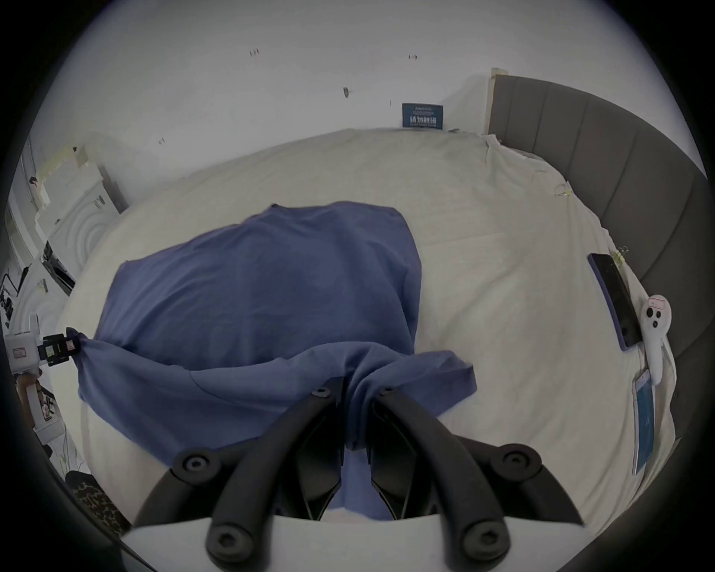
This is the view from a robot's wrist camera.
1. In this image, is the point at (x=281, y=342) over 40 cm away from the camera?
No
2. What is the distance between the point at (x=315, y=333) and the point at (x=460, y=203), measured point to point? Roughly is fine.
28 cm
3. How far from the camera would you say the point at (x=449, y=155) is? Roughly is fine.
43 cm
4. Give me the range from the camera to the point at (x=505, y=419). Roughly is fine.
13 cm
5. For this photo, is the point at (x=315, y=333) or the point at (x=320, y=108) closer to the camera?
The point at (x=315, y=333)
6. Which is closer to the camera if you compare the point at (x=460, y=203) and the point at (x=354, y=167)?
The point at (x=460, y=203)
